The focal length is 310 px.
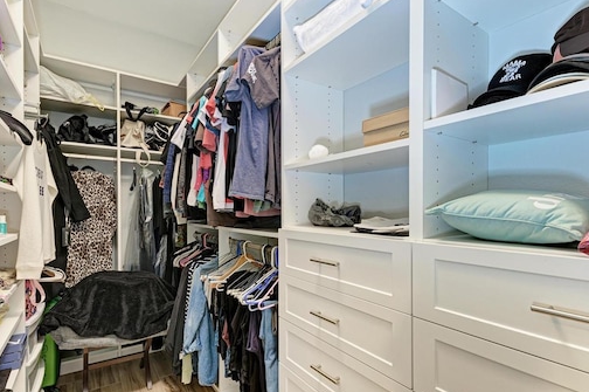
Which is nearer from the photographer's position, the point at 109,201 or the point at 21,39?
the point at 21,39

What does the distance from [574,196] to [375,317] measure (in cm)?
56

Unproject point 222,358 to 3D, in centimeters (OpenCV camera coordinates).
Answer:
(-40, 91, 170)

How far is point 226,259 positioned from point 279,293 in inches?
29.2

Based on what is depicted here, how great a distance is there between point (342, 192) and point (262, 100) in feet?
1.81

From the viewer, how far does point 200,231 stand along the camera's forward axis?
103 inches

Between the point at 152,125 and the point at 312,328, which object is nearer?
the point at 312,328

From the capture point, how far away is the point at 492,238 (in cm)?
72

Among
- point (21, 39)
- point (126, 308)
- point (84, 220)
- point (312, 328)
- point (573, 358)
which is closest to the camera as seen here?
point (573, 358)

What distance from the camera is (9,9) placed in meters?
1.43

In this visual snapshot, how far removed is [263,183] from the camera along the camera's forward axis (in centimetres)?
136

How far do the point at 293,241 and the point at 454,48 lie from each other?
2.67 ft

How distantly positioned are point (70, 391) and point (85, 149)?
1808 millimetres

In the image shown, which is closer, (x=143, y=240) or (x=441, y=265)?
(x=441, y=265)

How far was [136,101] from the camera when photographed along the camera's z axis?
9.60ft

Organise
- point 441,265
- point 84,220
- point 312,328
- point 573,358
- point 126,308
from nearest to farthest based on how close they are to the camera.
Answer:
point 573,358, point 441,265, point 312,328, point 126,308, point 84,220

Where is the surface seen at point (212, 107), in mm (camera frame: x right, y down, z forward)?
(-411, -438, 1560)

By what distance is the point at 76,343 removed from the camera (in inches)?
73.6

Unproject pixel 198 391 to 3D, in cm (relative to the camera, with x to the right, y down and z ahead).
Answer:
(-69, 138, 215)

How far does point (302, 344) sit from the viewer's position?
3.85ft

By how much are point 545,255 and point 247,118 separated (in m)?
1.16

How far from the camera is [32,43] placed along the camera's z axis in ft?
6.51

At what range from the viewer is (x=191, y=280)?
198 centimetres
